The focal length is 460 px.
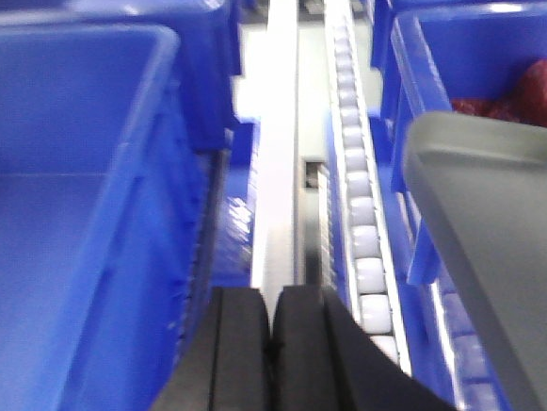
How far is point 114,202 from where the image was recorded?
25.5 centimetres

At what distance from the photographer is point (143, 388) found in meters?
0.313

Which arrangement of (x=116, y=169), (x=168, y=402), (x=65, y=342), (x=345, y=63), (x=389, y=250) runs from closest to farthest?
(x=168, y=402) < (x=65, y=342) < (x=116, y=169) < (x=389, y=250) < (x=345, y=63)

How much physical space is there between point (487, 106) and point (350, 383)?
40.2 cm

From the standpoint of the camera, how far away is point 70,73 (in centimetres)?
39.9

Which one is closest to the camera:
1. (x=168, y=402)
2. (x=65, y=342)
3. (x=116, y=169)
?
(x=168, y=402)

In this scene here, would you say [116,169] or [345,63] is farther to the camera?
[345,63]

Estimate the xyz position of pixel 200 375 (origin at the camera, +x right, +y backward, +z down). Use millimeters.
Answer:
(-13, -86, 31)

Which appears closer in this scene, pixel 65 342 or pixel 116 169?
pixel 65 342

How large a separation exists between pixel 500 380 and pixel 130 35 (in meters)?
0.333

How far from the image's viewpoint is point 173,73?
389 mm

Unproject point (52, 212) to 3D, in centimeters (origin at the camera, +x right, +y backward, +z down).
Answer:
(-20.6, -43.6, 0.7)

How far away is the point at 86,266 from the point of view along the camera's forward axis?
22.5 centimetres

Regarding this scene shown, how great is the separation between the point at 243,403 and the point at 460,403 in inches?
11.62

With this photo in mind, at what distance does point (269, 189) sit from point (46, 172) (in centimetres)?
22.2

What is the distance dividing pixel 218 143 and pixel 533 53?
0.319m

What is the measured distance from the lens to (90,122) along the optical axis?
42.7 cm

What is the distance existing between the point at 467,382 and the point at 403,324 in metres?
0.064

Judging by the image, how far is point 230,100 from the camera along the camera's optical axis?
518mm

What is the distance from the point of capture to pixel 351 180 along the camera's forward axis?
0.501m

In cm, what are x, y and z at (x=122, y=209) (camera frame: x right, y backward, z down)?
(-8.6, -26.5, 0.2)

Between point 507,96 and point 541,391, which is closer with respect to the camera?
point 541,391

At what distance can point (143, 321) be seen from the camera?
0.319 metres
